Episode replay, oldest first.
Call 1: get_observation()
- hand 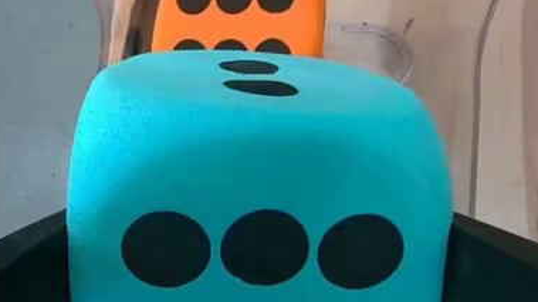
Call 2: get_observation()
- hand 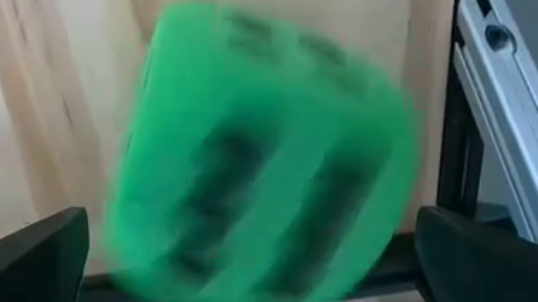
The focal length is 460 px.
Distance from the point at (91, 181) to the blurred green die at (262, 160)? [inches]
4.3 inches
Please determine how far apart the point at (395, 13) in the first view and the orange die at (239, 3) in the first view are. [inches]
4.8 inches
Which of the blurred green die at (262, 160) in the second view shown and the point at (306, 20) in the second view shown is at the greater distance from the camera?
the point at (306, 20) in the second view shown
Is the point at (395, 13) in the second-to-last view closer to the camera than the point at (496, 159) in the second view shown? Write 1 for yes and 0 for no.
0
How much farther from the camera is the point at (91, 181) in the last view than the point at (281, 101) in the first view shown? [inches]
4.3 inches
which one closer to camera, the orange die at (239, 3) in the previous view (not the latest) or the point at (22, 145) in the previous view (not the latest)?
the orange die at (239, 3) in the previous view (not the latest)
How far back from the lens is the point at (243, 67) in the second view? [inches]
4.4 inches
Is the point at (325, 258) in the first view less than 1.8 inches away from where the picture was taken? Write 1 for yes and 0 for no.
0
